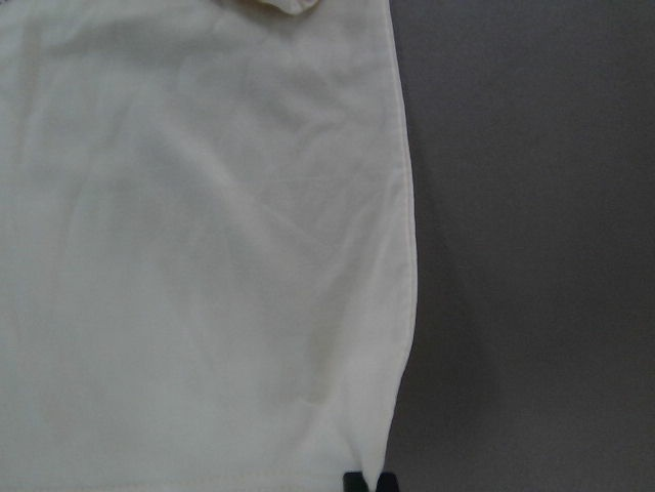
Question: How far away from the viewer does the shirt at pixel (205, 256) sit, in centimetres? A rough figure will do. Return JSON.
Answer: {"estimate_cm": 20}

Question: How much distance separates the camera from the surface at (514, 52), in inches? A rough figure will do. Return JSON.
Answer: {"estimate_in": 7}

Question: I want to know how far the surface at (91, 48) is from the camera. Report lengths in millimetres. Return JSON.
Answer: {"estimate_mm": 197}

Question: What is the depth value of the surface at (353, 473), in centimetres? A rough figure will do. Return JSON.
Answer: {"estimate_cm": 16}

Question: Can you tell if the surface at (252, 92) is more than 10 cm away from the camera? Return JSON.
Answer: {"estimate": true}

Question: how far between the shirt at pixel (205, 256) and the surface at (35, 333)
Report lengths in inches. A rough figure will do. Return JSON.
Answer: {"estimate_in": 3}

